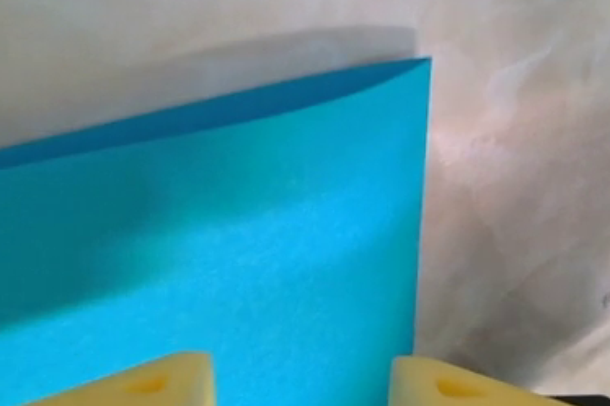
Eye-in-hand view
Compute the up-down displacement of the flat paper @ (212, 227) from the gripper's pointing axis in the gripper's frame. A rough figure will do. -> 0.01 metres up.
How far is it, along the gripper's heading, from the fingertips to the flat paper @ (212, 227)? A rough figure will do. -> 0.03 metres.
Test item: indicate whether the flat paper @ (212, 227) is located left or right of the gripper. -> Left.
